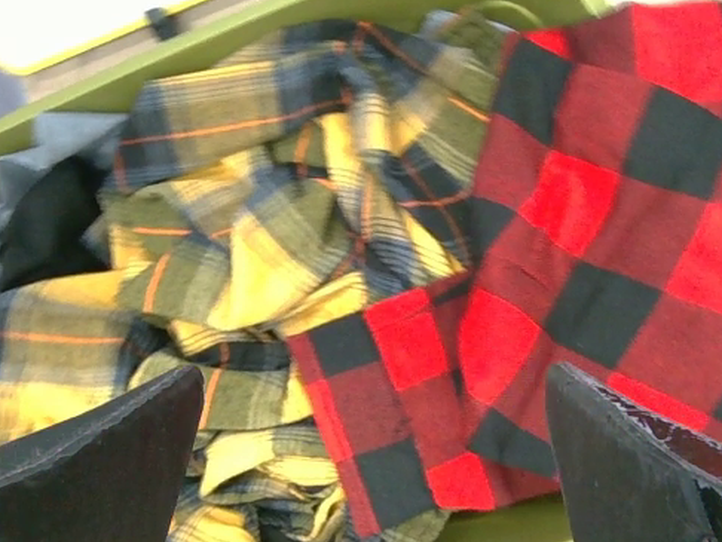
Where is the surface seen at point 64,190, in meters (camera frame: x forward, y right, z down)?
(0.322, -0.159, -0.043)

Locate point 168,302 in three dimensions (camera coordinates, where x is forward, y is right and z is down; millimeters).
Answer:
(295, -95, 16)

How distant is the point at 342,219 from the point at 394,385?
0.083 meters

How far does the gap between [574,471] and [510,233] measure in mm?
135

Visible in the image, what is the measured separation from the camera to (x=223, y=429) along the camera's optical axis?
305 millimetres

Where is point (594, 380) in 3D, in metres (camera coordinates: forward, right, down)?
(0.125, 0.052, 0.025)

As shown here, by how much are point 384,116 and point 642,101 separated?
0.111m

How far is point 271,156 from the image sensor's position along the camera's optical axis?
30.4cm

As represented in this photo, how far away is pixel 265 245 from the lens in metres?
0.279

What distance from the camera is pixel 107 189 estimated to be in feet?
1.083

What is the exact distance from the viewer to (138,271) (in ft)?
1.037

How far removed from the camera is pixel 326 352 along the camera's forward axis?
27.7 cm

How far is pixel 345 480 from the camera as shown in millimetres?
271

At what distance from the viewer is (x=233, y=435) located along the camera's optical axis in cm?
30.2

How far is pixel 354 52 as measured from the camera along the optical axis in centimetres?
28.2

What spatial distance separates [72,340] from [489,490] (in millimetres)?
221

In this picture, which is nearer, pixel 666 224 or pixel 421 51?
pixel 666 224

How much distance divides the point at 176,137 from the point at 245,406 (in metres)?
0.141

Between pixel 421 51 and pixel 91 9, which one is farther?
pixel 91 9

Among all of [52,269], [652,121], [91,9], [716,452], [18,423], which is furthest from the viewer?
[91,9]

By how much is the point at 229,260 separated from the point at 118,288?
72 mm

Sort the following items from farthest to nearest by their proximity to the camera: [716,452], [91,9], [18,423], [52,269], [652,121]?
[91,9]
[52,269]
[18,423]
[652,121]
[716,452]
